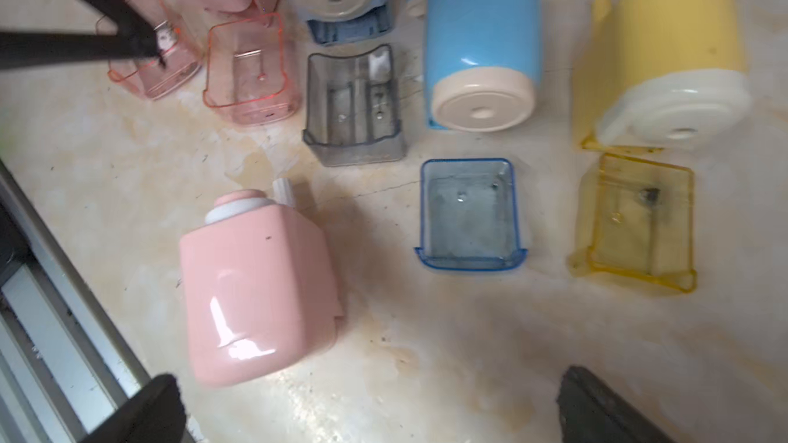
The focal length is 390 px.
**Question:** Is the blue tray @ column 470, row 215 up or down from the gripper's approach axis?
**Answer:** down

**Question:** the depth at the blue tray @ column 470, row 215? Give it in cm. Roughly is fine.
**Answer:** 24

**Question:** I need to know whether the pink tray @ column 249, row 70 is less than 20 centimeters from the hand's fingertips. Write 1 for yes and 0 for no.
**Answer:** 0

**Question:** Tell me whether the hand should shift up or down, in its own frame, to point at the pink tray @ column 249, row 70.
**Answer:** up

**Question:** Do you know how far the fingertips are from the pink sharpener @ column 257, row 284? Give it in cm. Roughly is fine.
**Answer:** 9

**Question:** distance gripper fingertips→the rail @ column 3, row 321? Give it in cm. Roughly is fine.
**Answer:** 30

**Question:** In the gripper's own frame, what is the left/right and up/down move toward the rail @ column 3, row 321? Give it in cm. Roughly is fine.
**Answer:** 25 to the left / 11 down

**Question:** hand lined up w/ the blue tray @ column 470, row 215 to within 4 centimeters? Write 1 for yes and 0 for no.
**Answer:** 0

